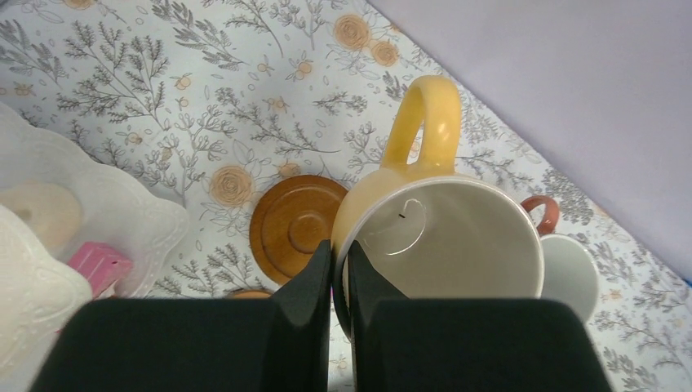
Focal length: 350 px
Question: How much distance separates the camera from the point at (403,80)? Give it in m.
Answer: 0.375 meters.

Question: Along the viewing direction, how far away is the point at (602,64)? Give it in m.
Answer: Somewhere near 0.274 meters.

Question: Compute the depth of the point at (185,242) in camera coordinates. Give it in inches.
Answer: The depth is 12.5 inches.

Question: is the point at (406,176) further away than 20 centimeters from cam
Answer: no

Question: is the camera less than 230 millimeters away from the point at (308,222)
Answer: no

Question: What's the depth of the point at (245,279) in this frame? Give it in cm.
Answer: The camera is 32.4 centimeters from the point at (245,279).

